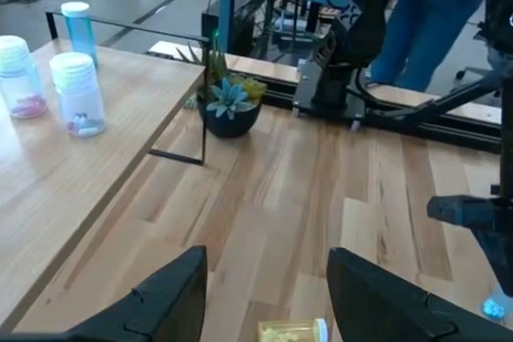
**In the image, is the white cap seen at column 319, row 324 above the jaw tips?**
No.

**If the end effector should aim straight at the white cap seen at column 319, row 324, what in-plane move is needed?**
Before approaching the white cap seen at column 319, row 324, the arm must first move 6.3cm to the right and 17.1cm down.

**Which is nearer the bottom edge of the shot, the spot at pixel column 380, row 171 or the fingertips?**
The fingertips are nearer the bottom of the shot than the spot at pixel column 380, row 171.

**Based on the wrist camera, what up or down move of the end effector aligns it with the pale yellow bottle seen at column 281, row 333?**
In the wrist camera image, the vertical offset of the pale yellow bottle seen at column 281, row 333 from the gripper's pointing line is 18.6cm down.

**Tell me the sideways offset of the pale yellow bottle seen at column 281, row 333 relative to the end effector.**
Centering the tool tip on the pale yellow bottle seen at column 281, row 333 calls for a sideways translation of 2.9cm to the right.

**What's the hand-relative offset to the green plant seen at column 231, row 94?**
The gripper-frame move from the fingertips to the green plant seen at column 231, row 94 is 2.7cm to the left, 2.6cm up and 43.2cm forward.

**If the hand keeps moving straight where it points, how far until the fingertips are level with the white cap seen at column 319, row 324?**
The fingertips would come level with the white cap seen at column 319, row 324 after a forward move of 18.4cm.

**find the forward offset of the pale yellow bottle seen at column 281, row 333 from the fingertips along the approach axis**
The gripper's remaining advance to be level with the pale yellow bottle seen at column 281, row 333 is 19.1cm.

